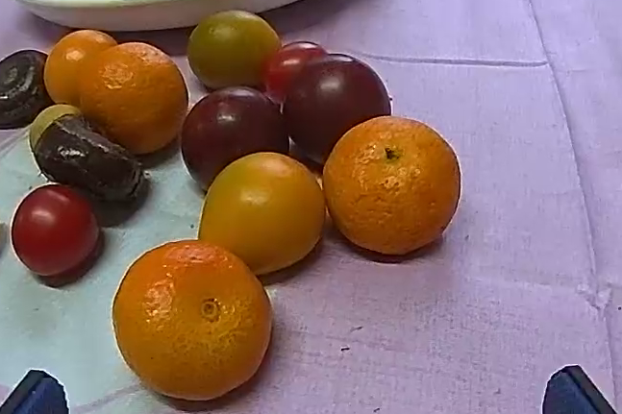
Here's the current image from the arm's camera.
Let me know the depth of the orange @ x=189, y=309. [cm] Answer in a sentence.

It's 14.6 cm away.

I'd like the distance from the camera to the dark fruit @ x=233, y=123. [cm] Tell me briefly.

Looks like 19.9 cm.

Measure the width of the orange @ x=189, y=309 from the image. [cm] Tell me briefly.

Just about 4.1 cm.

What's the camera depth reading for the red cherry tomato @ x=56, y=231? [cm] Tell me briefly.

18.0 cm, roughly.

